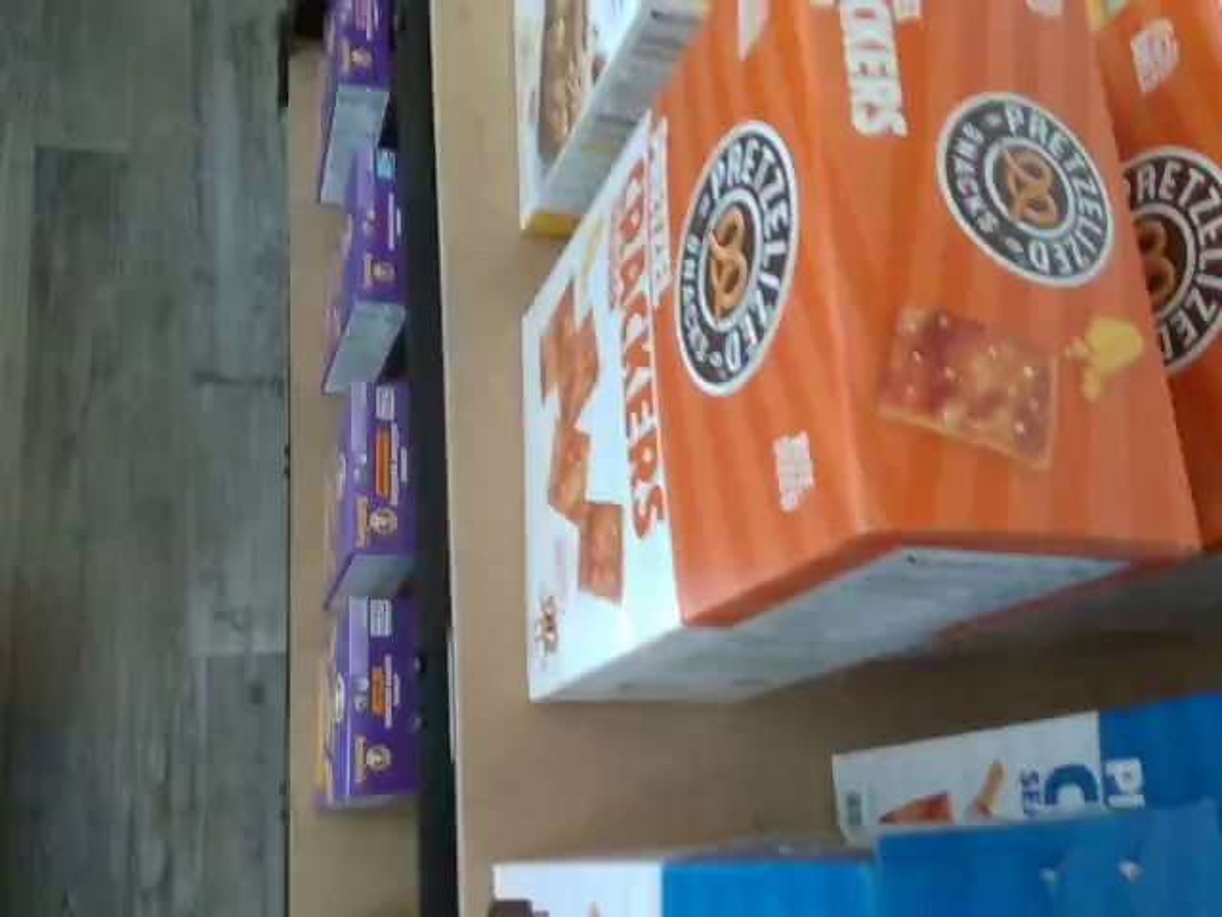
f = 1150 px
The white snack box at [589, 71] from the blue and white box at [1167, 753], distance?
0.250 metres
